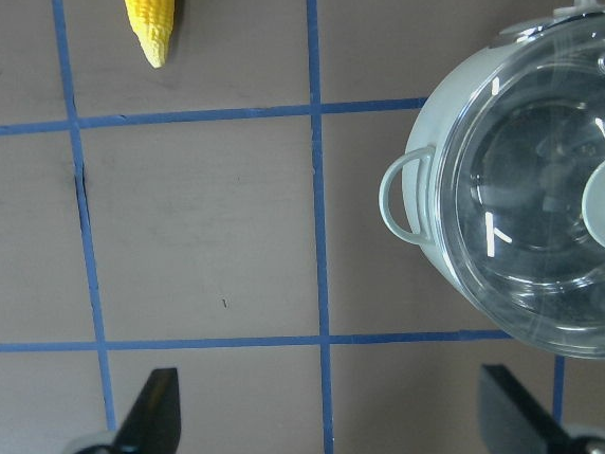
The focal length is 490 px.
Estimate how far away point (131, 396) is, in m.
0.535
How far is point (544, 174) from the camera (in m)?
0.412
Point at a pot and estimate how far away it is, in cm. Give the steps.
Position in the image: (510, 165)
Edge pixels: (500, 34), (500, 326)
Span in the image = 326 - 34 = 292 px
Actual span ≈ 22.5 cm
Depth = focal length · actual span / span in the image = 490 · 22.5 / 292 = 37.8 cm
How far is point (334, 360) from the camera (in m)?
0.513
